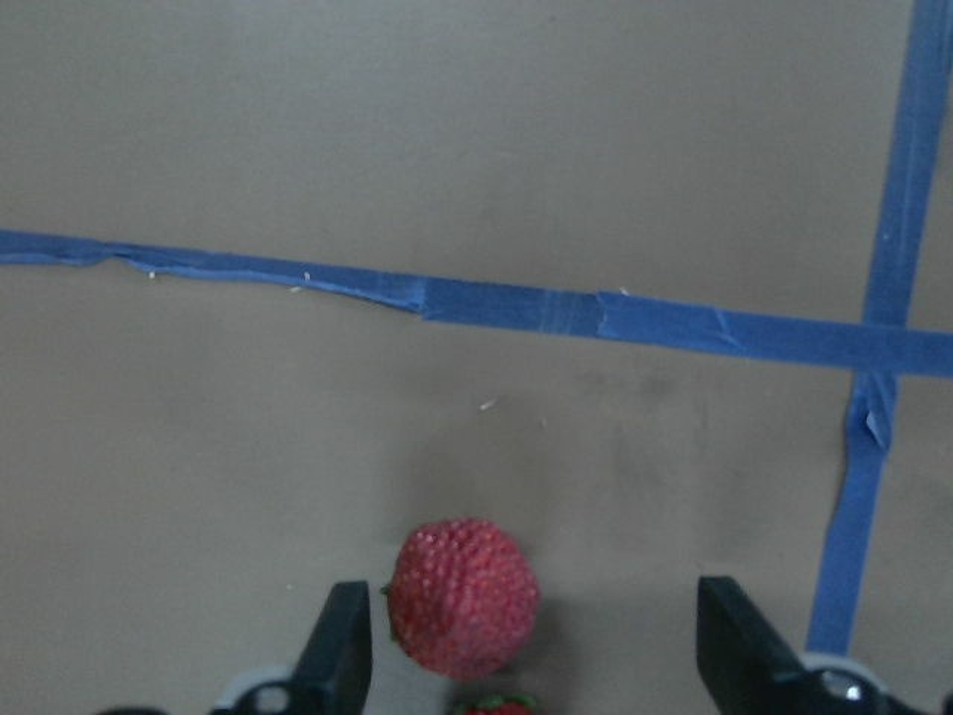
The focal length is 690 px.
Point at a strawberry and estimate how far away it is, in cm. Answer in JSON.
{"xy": [465, 589], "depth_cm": 13.4}
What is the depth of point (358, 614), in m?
0.138
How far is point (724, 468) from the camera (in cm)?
15.8
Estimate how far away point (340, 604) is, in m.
0.141
